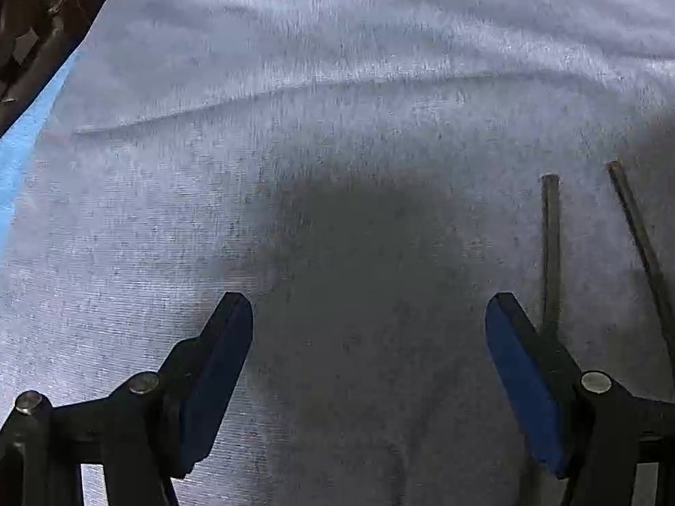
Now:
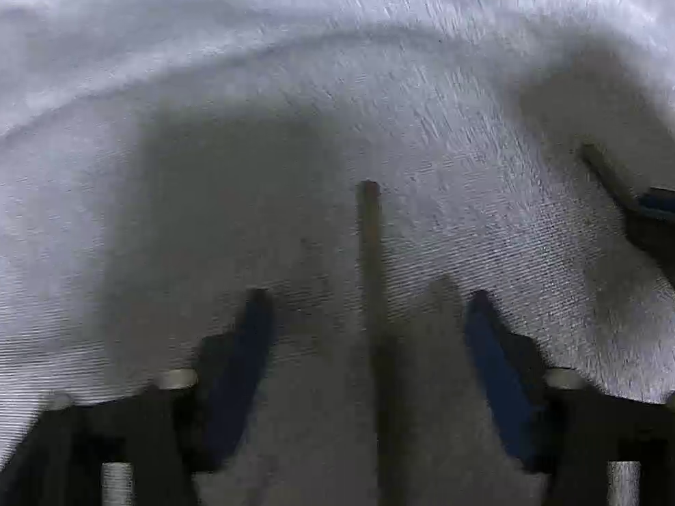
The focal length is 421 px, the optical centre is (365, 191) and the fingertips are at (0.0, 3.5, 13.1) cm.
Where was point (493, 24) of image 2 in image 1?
[634, 81]
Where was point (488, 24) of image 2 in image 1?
[631, 80]
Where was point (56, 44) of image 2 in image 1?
[286, 42]
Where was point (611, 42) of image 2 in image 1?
out of view
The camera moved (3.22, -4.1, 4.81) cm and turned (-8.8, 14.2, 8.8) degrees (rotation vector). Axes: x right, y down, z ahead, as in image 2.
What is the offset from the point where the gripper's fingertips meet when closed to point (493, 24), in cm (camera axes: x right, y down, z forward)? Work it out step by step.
Match in image 1: (634, 81)
Lens distortion: too large to triangulate
Depth by eye ≈ 17.1 cm
Right of the camera ≈ 5.7 cm
Down from the camera ≈ -7.4 cm
From the fingertips = (right, down, depth) − fingertips = (5.7, -7.4, 17.1) − (0.0, 3.5, 13.1) = (5.7, -10.9, 4.0) cm
Would closing now pinch that exact spot? no
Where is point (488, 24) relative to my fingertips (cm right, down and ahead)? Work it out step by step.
Match in image 1: (631, 80)
Lens distortion: too large to triangulate
Depth by eye ≈ 17.1 cm
Right of the camera ≈ 5.5 cm
Down from the camera ≈ -7.5 cm
From the fingertips = (right, down, depth) − fingertips = (5.5, -7.5, 17.1) − (0.0, 3.5, 13.1) = (5.5, -11.0, 4.0) cm
Would closing now pinch that exact spot? no
